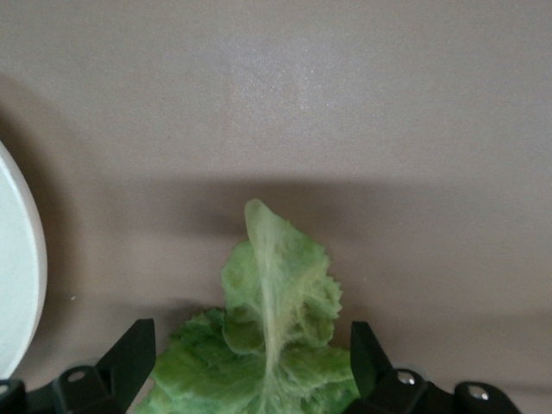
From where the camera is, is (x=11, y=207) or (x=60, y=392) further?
(x=11, y=207)

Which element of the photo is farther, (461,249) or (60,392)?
(461,249)

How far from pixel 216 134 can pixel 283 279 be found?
7.8 centimetres

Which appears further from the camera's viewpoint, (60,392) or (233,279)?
(233,279)

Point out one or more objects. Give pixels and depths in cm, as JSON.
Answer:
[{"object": "leaf", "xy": [276, 328], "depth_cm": 16.1}]

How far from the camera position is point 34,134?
168mm

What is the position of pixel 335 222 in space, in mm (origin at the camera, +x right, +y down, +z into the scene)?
(30, 7, 171)

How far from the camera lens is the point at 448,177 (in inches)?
6.47

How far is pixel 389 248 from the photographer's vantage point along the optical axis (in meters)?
0.17

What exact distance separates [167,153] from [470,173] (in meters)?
0.15

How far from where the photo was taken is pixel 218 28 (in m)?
0.16

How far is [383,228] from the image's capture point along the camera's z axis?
0.559 ft

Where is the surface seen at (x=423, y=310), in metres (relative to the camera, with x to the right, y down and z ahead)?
(0.078, 0.055, 0.177)

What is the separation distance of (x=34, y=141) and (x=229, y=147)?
0.10m

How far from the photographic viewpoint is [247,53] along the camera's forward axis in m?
0.16

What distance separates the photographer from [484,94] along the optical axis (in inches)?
6.18

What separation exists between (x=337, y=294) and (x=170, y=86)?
13.2 cm

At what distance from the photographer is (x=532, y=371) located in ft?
0.59
